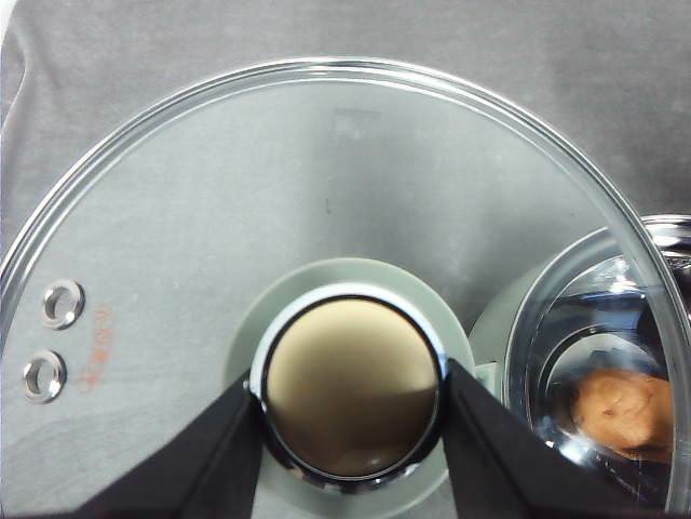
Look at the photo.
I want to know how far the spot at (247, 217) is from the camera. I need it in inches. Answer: 19 inches.
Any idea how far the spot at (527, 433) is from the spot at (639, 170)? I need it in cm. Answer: 48 centimetres.
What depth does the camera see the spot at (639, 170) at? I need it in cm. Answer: 49 centimetres.
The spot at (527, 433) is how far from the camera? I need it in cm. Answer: 9 centimetres.
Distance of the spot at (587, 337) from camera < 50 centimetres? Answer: Yes.
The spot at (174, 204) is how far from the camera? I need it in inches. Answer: 19 inches.
